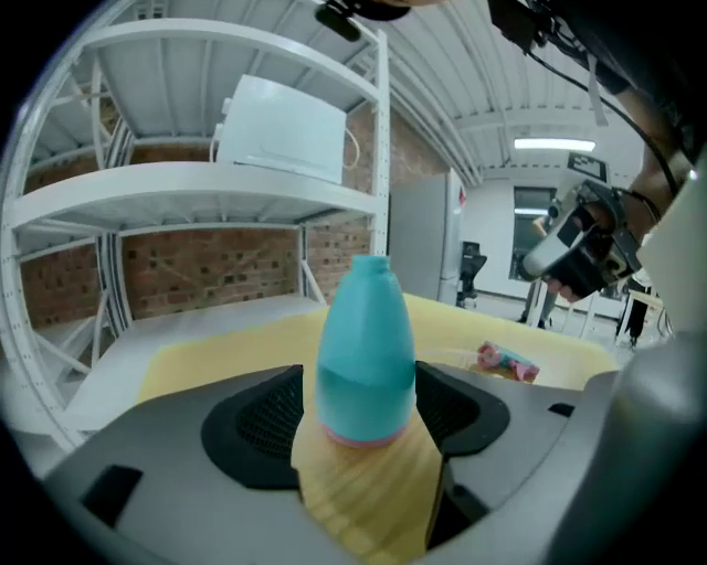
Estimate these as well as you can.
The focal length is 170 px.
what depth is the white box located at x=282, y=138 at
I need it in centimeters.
27.9 centimetres.
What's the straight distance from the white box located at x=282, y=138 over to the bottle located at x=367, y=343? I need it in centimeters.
43.4 centimetres.
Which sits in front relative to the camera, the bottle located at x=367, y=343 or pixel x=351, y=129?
The bottle located at x=367, y=343.
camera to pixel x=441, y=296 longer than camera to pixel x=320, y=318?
Yes.
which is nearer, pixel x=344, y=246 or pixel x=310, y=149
Pixel x=310, y=149.
